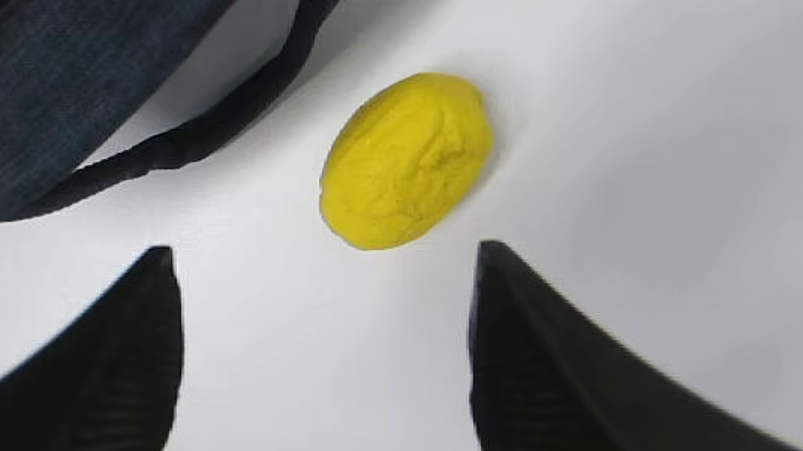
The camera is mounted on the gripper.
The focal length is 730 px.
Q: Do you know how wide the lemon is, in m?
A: 0.047 metres
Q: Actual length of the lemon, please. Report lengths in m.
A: 0.070 metres
